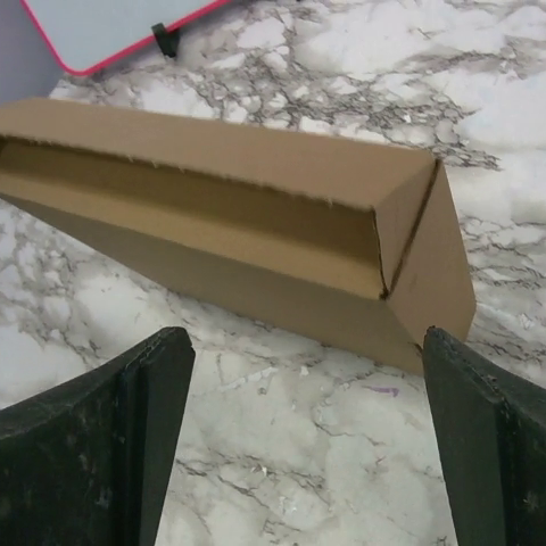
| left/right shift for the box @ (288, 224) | 8 millimeters left |
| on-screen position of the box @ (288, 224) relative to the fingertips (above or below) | above |
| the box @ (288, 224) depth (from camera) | 198 millimeters |
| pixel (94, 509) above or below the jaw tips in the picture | below |
